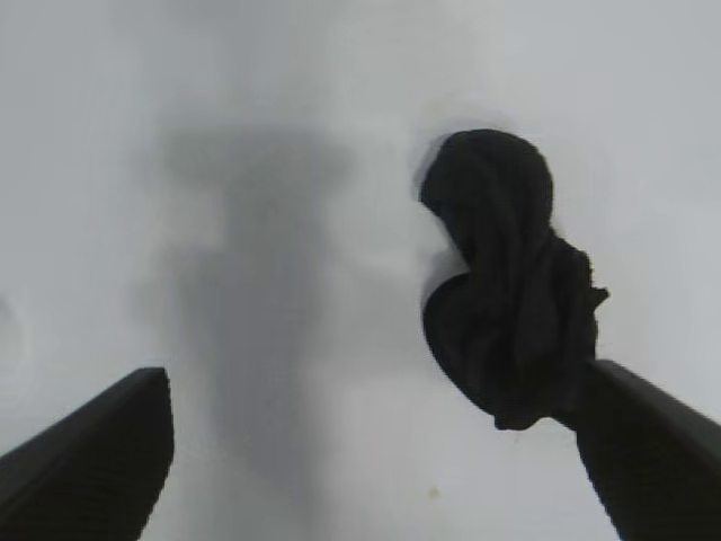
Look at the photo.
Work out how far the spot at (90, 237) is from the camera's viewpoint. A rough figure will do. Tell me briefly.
Approximately 322 mm.
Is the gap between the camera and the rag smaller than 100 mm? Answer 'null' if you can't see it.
No
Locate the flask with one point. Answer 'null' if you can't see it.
null
